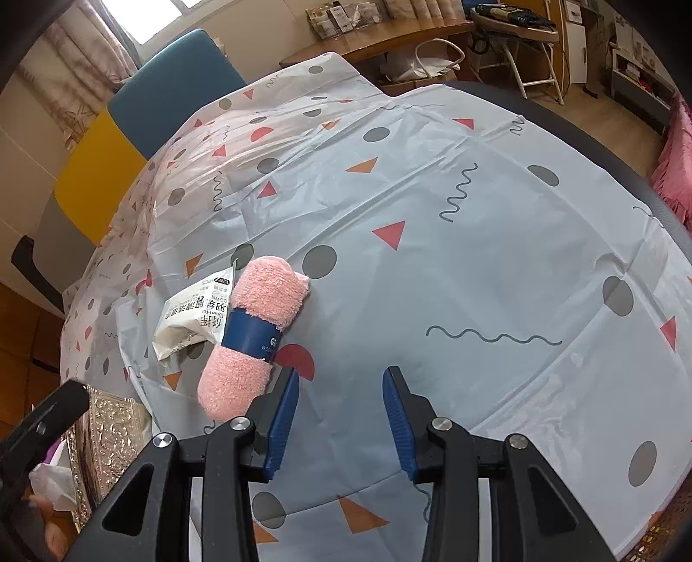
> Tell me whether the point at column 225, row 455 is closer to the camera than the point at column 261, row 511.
Yes.
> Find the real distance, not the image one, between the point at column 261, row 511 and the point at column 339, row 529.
About 64 mm.
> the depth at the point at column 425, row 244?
About 186 mm.
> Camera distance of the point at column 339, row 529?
About 125 mm.
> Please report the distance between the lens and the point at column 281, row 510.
About 143 mm.
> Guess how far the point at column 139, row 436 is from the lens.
About 193 mm.
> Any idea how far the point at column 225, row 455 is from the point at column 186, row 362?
About 220 mm.
